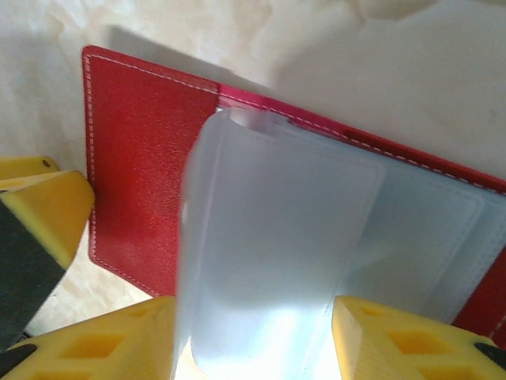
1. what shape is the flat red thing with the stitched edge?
it looks like a rectangle with slightly rounded corners.
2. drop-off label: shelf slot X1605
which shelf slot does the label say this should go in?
slot X1605
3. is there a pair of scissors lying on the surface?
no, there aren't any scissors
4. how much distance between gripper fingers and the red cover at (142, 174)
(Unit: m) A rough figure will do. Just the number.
0.07
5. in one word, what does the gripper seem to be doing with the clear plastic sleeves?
flipping
